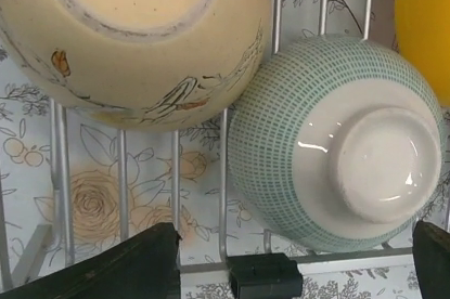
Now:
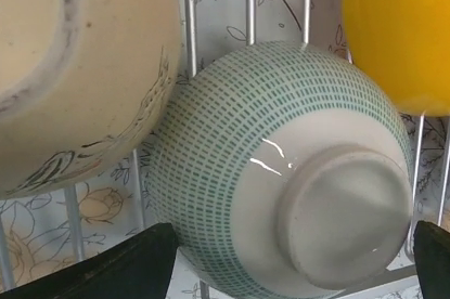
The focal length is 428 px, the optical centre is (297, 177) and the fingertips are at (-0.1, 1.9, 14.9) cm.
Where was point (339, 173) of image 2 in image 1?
[381, 123]
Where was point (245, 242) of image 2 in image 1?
[303, 176]
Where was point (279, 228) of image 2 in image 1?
[331, 163]
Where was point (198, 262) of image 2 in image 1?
[263, 197]
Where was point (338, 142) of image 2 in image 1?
[382, 102]
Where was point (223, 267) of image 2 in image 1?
[283, 199]
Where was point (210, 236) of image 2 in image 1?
[275, 172]
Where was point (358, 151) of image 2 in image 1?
[397, 107]
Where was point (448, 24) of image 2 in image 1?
out of view
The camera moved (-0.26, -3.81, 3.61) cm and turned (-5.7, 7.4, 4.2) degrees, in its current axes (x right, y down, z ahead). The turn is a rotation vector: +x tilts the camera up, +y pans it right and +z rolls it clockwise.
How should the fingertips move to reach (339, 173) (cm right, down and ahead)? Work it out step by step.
Same point in image 1: (381, 123)
Lens distortion: small
Corrected for the turn = (381, 123) rotated by (5.7, -7.4, -4.2) degrees = (320, 76)
Parallax in y = 76 - 173 = -97 px
Pixels from centre = 76 - 177 = -101 px
Depth = (focal length * move down - pixels from centre * move ahead) / parallax = (428 * (-3.81) - (-101) * 3.61) / (-97) = (-1630.68 - (-364.61)) / (-97) = -1266.07 / (-97) = 13.1 cm
Right of the camera = (x - centre x) * depth / focal length = (339 - 297) * 13.1 / 428 = 1.3 cm
Down from the camera = (y - centre y) * depth / focal length = (173 - 177) * 13.1 / 428 = -0.1 cm
Offset = (right, down, depth) - fingertips = (1.3, -0.1, 13.1) - (-0.1, 1.9, 14.9) = (1.4, -2.0, -1.8) cm
Would closing now pinch that exact spot? no
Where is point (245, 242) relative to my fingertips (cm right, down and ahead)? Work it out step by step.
Same point in image 1: (303, 176)
Lens distortion: small
Corrected for the turn = (303, 176) rotated by (5.7, -7.4, -4.2) degrees = (246, 135)
Parallax in y = 135 - 242 = -107 px
Pixels from centre = 135 - 177 = -42 px
Depth = (focal length * move down - pixels from centre * move ahead) / parallax = (428 * (-3.81) - (-42) * 3.61) / (-107) = (-1630.68 - (-151.62)) / (-107) = -1479.06 / (-107) = 13.8 cm
Right of the camera = (x - centre x) * depth / focal length = (245 - 297) * 13.8 / 428 = -1.7 cm
Down from the camera = (y - centre y) * depth / focal length = (242 - 177) * 13.8 / 428 = 2.1 cm
Offset = (right, down, depth) - fingertips = (-1.7, 2.1, 13.8) - (-0.1, 1.9, 14.9) = (-1.6, 0.2, -1.1) cm
Would closing now pinch that exact spot? yes
